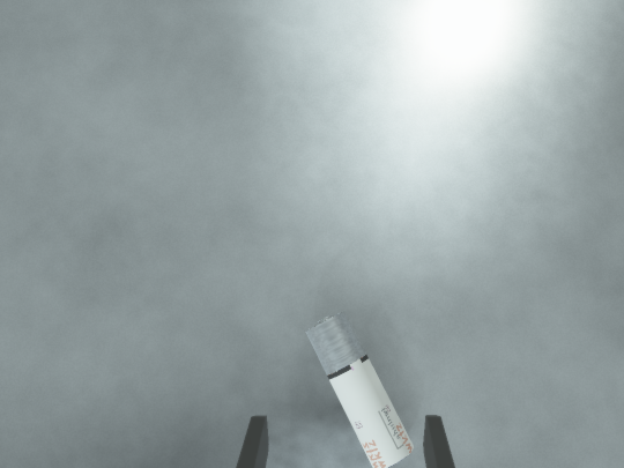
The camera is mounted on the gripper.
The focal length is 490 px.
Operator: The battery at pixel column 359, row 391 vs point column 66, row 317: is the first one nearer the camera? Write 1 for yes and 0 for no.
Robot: 1
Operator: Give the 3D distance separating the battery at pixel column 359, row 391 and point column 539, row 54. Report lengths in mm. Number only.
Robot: 205
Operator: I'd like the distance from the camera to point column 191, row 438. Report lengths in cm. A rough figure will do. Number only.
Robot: 24
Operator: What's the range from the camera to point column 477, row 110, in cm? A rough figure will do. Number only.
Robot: 26
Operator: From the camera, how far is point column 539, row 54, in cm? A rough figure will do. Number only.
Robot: 27
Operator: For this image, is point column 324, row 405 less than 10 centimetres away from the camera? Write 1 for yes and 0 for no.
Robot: 0
